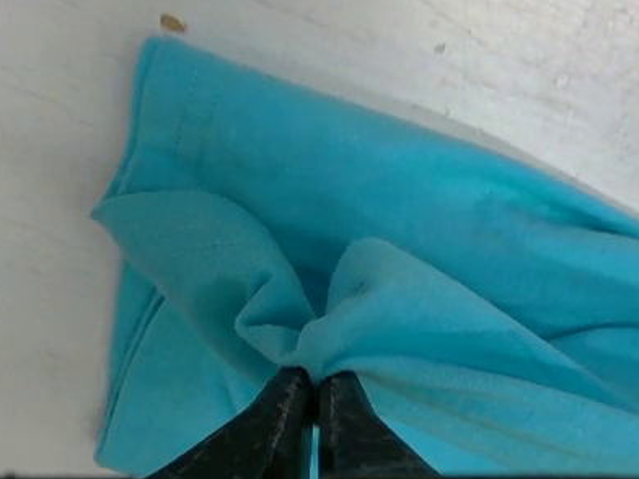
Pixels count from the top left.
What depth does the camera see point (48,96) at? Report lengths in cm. Somewhere near 18.6 centimeters.
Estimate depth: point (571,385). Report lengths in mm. Close to 185 millimeters.
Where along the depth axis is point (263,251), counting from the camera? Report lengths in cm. The depth is 17.7 centimeters.
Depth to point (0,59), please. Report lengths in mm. About 182 millimeters.
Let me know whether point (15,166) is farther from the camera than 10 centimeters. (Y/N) Y.
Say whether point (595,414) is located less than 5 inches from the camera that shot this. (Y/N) N.
